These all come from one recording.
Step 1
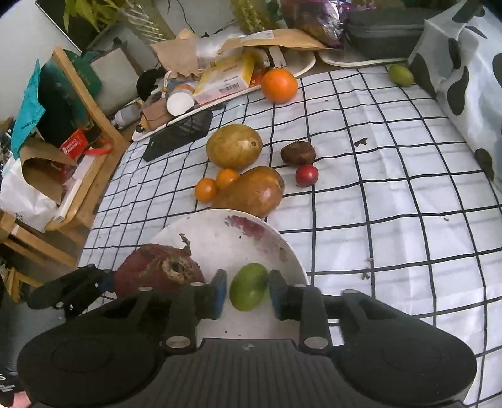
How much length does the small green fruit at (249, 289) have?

My estimate is 3.9 centimeters.

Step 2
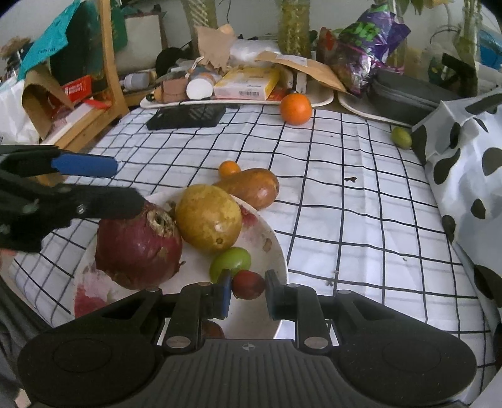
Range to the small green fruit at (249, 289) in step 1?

It's 16.4 centimeters away.

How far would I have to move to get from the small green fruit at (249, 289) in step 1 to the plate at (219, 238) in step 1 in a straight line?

Around 6.8 centimeters, point to point.

